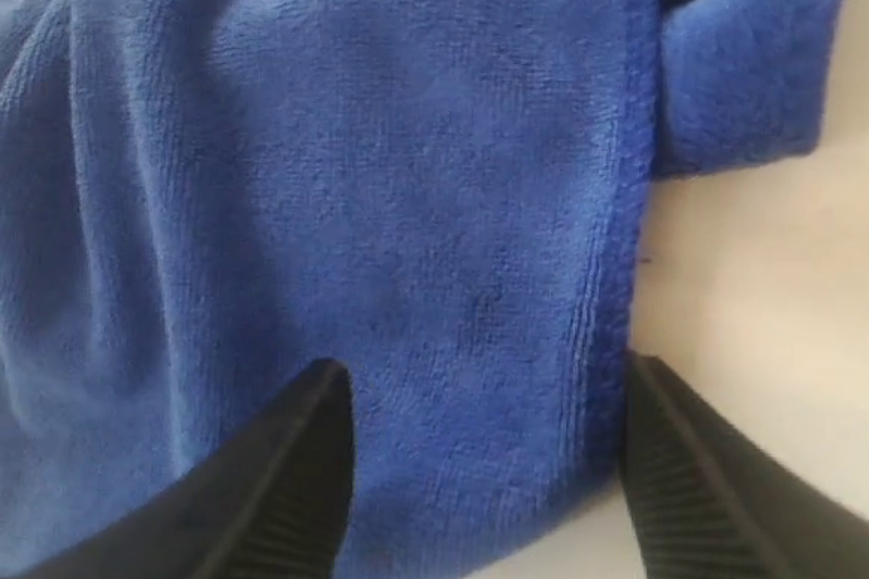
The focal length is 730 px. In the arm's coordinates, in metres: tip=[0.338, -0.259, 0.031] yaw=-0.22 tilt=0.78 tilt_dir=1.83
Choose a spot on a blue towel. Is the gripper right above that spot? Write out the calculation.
Blue towel: at (363, 129)
Where the gripper would land: (490, 412)
Offset right in the picture ≈ -0.018 m
Offset up in the picture ≈ 0.048 m
Picture right, in the arm's axes = (cos(yaw), sin(yaw)) = (cos(-0.22), sin(-0.22)) = (0.976, -0.218)
Picture up, in the arm's axes = (-sin(yaw), cos(yaw)) = (0.218, 0.976)
Move = offset right × picture right + offset up × picture up = -0.018 × (0.976, -0.218) + 0.048 × (0.218, 0.976) = (-0.007, 0.051) m
Goal = tip + move = (0.338, -0.259) + (-0.007, 0.051) = (0.331, -0.208) m
Distance to move = √((-0.007)² + 0.051²) = 0.051 m
Lined up (within 0.02 m)? 0.051 ≥ 0.02, so no
